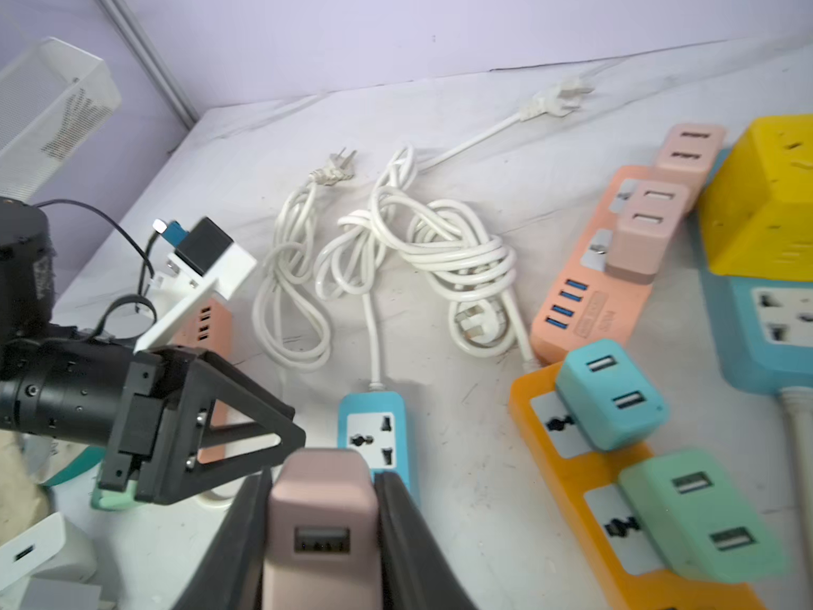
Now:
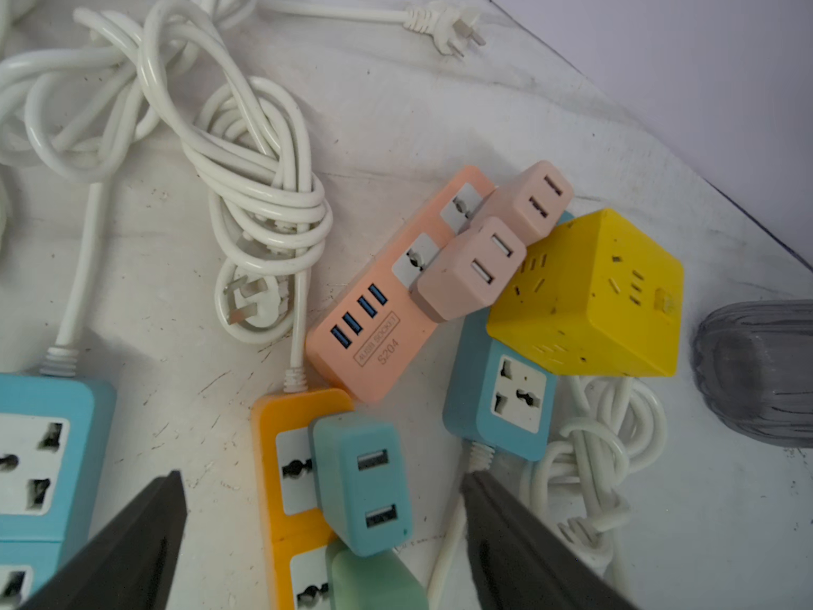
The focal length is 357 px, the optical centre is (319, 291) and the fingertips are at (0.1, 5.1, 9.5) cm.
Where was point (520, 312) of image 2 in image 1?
[727, 236]
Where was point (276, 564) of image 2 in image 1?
[570, 499]
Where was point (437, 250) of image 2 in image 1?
[613, 231]
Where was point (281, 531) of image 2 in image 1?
[564, 471]
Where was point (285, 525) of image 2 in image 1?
[566, 465]
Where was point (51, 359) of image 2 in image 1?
[371, 389]
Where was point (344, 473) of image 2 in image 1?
[581, 383]
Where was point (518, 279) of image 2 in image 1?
[711, 214]
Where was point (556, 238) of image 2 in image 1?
[726, 167]
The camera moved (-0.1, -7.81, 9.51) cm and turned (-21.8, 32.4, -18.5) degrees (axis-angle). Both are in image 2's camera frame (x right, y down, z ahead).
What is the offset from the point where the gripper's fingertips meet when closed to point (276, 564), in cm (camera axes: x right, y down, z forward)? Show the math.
Match in image 1: (570, 499)
Lens distortion: small
With the camera's turn undone = (570, 499) rotated by (21.8, -32.4, 18.5) degrees = (286, 349)
Shift in y = 349 - 564 = -215 px
Pixels from centre = 349 - 291 = 58 px
Depth = (focal length * move down - pixels from centre * move ahead) / shift = (357 * (-7.81) - 58 * 9.51) / (-215) = (-2788.17 - 551.58) / (-215) = -3339.75 / (-215) = 15.5 cm
Right of the camera ~ -1.9 cm
Down from the camera ~ 11.1 cm
Offset = (right, down, depth) - fingertips = (-1.9, 11.1, 15.5) - (0.1, 5.1, 9.5) = (-2.0, 6.0, 6.0) cm
Would closing now pinch that exact spot? no
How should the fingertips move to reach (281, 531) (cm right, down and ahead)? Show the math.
Match in image 1: (564, 471)
Lens distortion: small
With the camera's turn undone = (564, 471) rotated by (21.8, -32.4, 18.5) degrees = (290, 330)
Shift in y = 330 - 531 = -201 px
Pixels from centre = 330 - 291 = 39 px
Depth = (focal length * move down - pixels from centre * move ahead) / shift = (357 * (-7.81) - 39 * 9.51) / (-201) = (-2788.17 - 370.89) / (-201) = -3159.06 / (-201) = 15.7 cm
Right of the camera ~ -1.7 cm
Down from the camera ~ 9.9 cm
Offset = (right, down, depth) - fingertips = (-1.7, 9.9, 15.7) - (0.1, 5.1, 9.5) = (-1.8, 4.8, 6.2) cm
Would closing now pinch that exact spot? no
